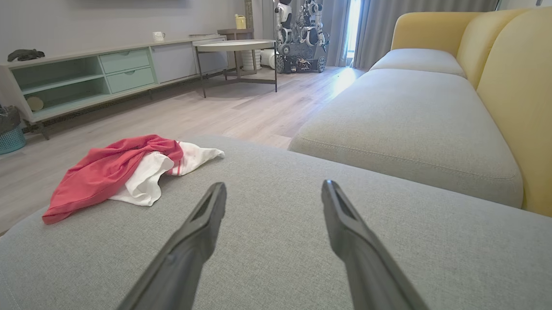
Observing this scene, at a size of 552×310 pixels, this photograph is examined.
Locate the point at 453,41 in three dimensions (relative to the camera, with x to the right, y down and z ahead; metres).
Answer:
(1.628, -1.047, 2.221)

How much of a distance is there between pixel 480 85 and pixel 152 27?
268.8 centimetres

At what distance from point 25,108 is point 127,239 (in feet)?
6.066

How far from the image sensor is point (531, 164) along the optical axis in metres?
0.526

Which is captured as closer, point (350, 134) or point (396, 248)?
point (396, 248)

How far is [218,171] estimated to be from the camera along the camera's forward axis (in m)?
0.455

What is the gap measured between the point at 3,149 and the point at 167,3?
76.24 inches

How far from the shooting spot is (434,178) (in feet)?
1.772

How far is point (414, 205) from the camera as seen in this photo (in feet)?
1.146

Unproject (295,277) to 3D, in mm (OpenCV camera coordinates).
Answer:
(22, 133, 251)

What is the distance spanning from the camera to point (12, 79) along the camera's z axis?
1.366m

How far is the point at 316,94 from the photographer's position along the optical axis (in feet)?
7.756

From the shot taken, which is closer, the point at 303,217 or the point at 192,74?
the point at 303,217

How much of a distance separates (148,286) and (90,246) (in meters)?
0.348

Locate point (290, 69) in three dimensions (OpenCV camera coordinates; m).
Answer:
(0.204, -1.181, 3.364)

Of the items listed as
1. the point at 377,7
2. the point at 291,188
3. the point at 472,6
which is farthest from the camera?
the point at 377,7

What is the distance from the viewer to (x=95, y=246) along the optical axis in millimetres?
309

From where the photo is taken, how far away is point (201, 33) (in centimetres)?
286.8

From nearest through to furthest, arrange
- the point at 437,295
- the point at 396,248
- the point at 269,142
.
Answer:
the point at 437,295 → the point at 396,248 → the point at 269,142

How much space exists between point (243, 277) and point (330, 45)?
3.905m

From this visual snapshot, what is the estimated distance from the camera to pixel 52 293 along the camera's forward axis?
26.0cm

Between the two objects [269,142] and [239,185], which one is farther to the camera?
[269,142]

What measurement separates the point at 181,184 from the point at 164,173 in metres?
0.048
